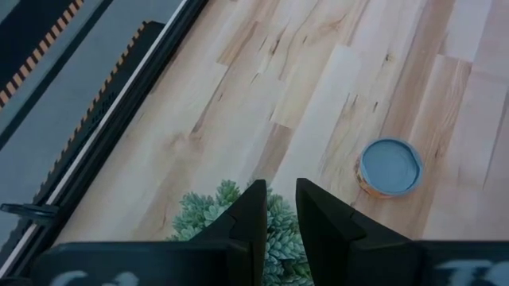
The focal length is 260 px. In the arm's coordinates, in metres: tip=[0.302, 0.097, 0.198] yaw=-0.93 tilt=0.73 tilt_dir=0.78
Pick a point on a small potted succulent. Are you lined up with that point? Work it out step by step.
Small potted succulent: at (283, 239)
Spot straight below the gripper: (285, 216)
Offset right in the picture ≈ -0.003 m
Offset up in the picture ≈ -0.017 m
Picture right, in the arm's axes = (cos(yaw), sin(yaw)) = (cos(-0.93), sin(-0.93)) = (0.598, -0.802)
Picture up, in the arm's axes = (-sin(yaw), cos(yaw)) = (0.802, 0.598)
Move = offset right × picture right + offset up × picture up = -0.003 × (0.598, -0.802) + (-0.017) × (0.802, 0.598) = (-0.015, -0.008) m
Target = tip + move = (0.302, 0.097) + (-0.015, -0.008) = (0.287, 0.089) m
Length of the move = √((-0.015)² + (-0.008)²) = 0.017 m
Lined up (within 0.02 m)? 0.017 < 0.02, so yes
